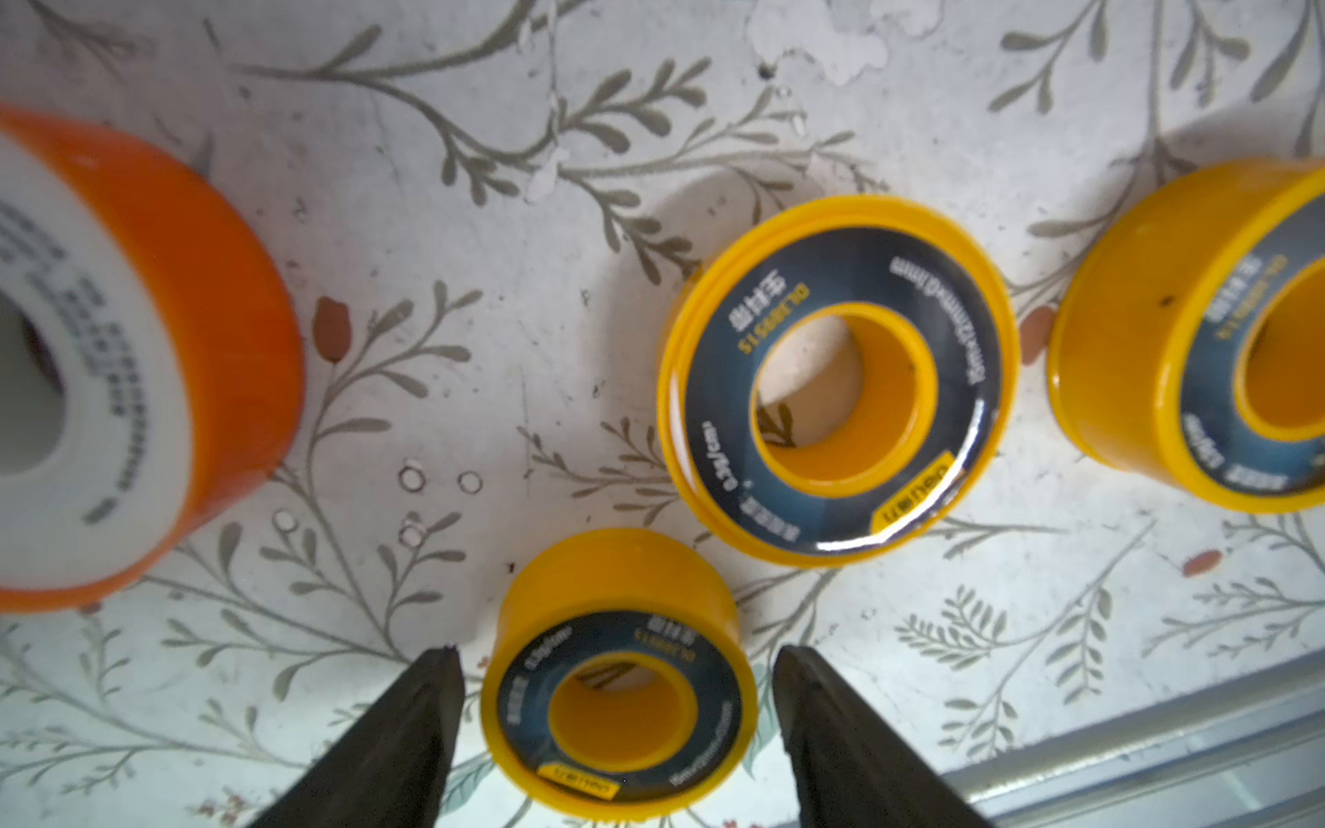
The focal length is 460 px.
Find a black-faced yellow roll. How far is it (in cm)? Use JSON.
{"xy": [618, 685], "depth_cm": 10.4}
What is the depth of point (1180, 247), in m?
0.071
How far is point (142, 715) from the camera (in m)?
0.106
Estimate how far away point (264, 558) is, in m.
0.095
